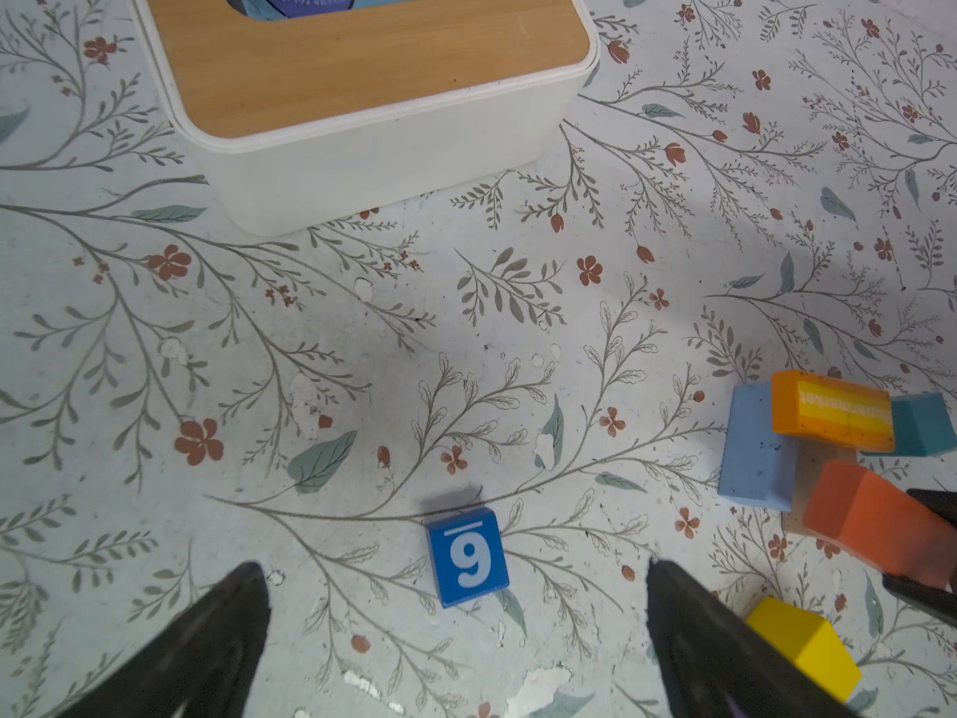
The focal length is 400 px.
required vertical TCP shift to the small yellow block at (800, 634), wrist frame ... Down by 10.3cm
the small yellow block at (800, 634) left or right of hand ... Right
gripper tip distance to the light blue block at (760, 455) ... 18.7cm
forward reach from the gripper tips to the small yellow block at (800, 634) ... 4.9cm
